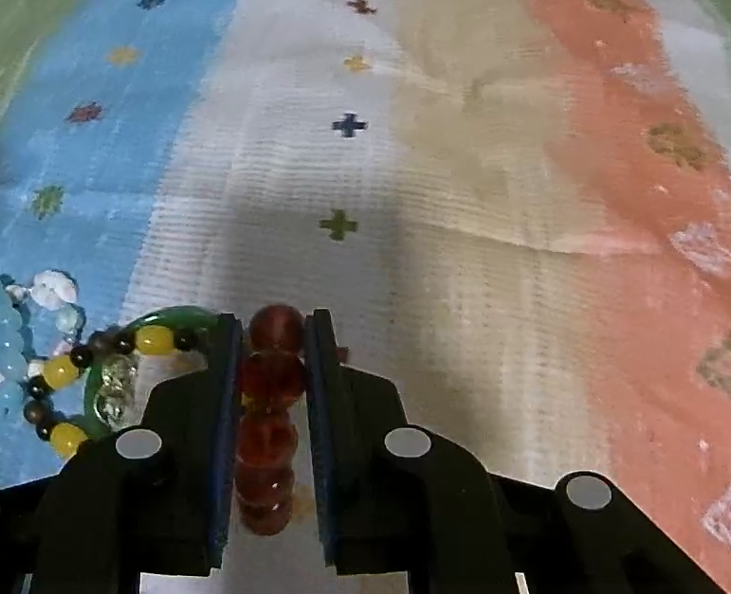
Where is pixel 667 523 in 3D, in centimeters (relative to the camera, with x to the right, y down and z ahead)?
(12.2, 9.5, 19.9)

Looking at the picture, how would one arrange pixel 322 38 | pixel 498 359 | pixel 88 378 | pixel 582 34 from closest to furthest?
pixel 88 378 → pixel 498 359 → pixel 322 38 → pixel 582 34

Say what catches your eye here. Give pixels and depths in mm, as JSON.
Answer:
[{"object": "striped cloth", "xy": [474, 145], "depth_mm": 280}]

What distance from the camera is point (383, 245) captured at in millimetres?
245

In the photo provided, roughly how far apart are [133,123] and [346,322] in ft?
0.504

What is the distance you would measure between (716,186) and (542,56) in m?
0.132

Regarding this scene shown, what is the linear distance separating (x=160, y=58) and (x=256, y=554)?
26.5 cm

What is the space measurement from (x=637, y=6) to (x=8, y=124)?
1.448 feet

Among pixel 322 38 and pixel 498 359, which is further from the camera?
pixel 322 38

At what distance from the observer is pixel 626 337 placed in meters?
0.234

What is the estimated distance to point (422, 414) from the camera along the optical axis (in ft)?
0.699

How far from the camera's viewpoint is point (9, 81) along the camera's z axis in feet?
0.925

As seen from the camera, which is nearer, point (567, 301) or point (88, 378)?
point (88, 378)

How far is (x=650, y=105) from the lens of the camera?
31.2 centimetres

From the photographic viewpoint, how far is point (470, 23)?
1.099 ft

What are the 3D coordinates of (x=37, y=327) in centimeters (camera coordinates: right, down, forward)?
(-13.4, 1.7, 21.5)

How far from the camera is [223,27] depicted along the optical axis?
1.033 feet

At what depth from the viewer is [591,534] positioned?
0.063 meters
